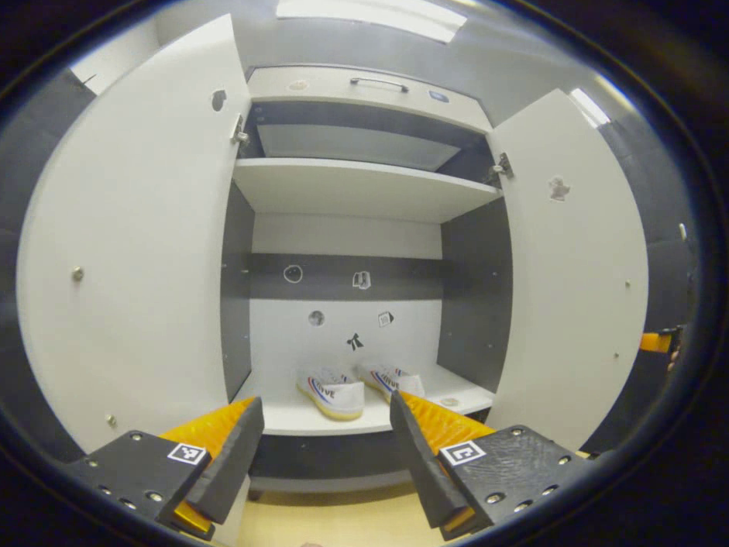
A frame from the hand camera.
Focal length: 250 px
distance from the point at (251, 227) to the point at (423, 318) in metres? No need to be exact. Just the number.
0.53
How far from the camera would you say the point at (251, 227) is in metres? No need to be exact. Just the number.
0.53
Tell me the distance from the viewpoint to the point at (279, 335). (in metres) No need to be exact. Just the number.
0.57
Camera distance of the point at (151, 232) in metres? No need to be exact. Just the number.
0.13
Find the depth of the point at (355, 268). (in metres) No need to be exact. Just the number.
0.62
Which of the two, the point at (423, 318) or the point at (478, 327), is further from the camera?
point at (423, 318)
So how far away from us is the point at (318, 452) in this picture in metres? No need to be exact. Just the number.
0.47
